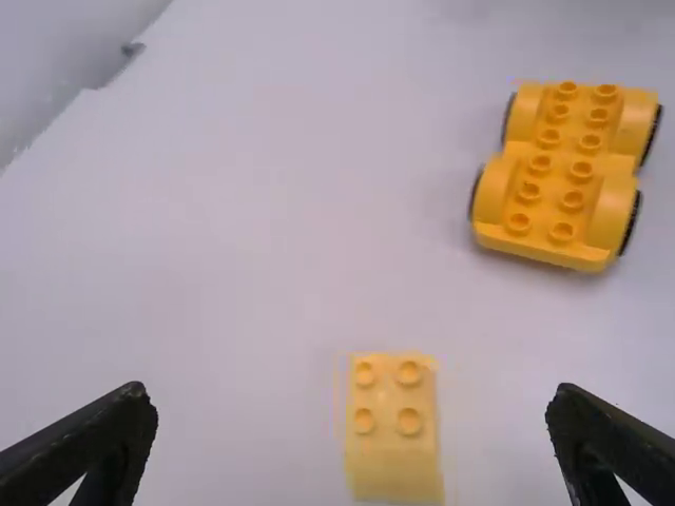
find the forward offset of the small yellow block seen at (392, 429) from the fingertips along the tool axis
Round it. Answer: 2 cm.
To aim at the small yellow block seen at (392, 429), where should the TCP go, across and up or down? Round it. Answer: 1 cm to the right, 3 cm down.
